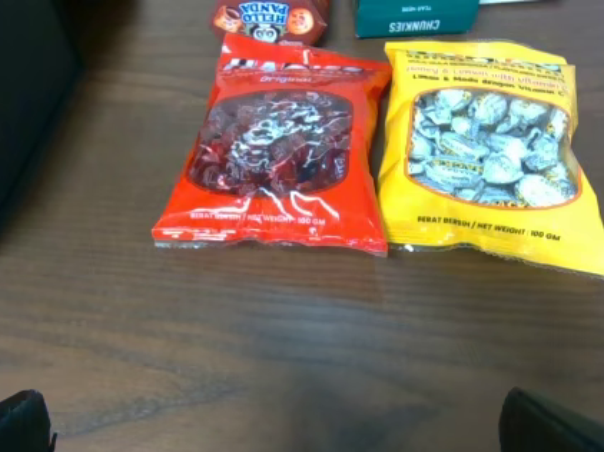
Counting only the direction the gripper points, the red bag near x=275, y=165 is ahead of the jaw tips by 154 millimetres.
